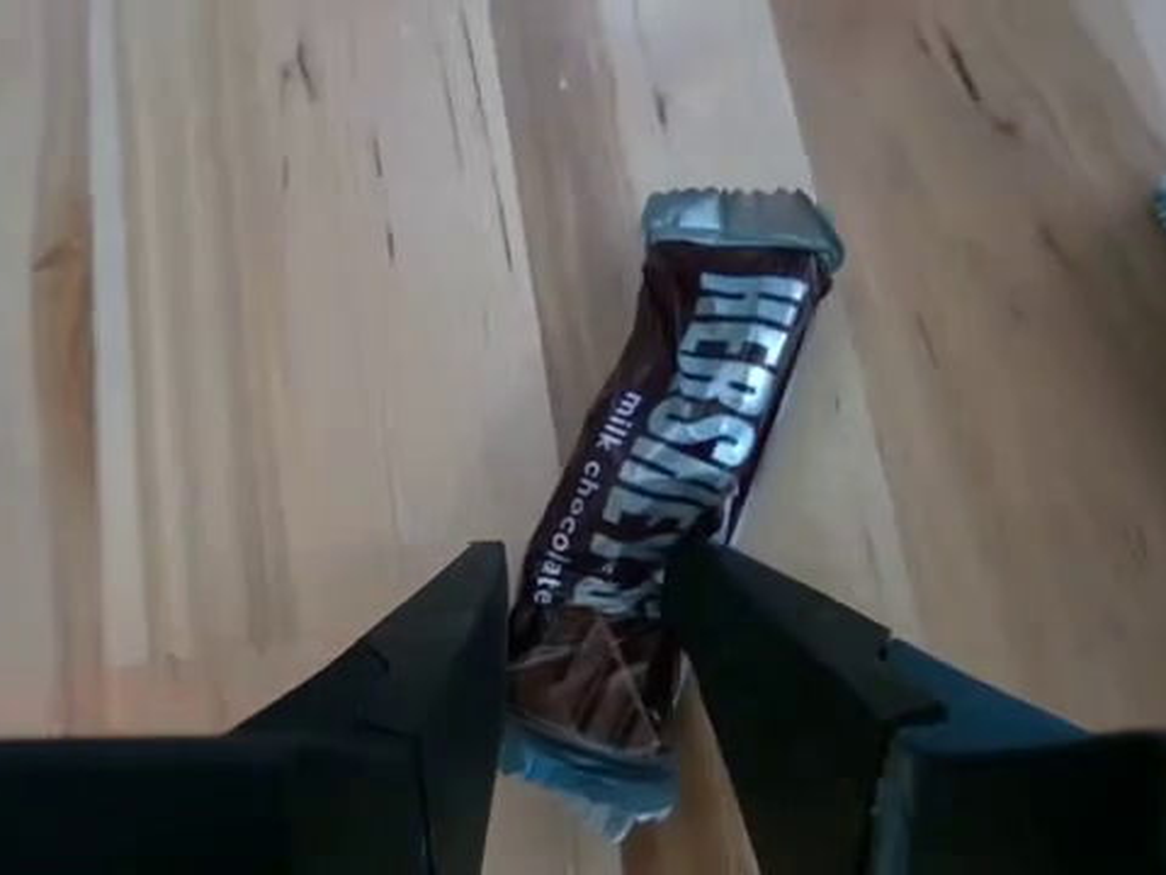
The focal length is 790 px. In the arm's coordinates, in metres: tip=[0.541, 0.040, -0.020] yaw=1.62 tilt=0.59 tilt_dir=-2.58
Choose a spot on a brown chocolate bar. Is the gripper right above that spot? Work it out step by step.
Brown chocolate bar: pixel (652, 487)
Going straight down, the gripper lands at: (613, 573)
Error right in the image ≈ 0.009 m
Error up in the image ≈ 0.010 m
Image right, in the arm's axes = (cos(yaw), sin(yaw)) = (cos(1.62), sin(1.62)) = (-0.049, 0.999)
Image up, in the arm's axes = (-sin(yaw), cos(yaw)) = (-0.999, -0.049)
Move = error right × image right + error up × image up = 0.009 × (-0.049, 0.999) + 0.010 × (-0.999, -0.049) = (-0.010, 0.009) m
Goal = tip + move = (0.541, 0.040) + (-0.010, 0.009) = (0.531, 0.049) m
Length of the move = √((-0.010)² + 0.009²) = 0.013 m
Lined up (within 0.02 m)? 0.013 < 0.02, so yes
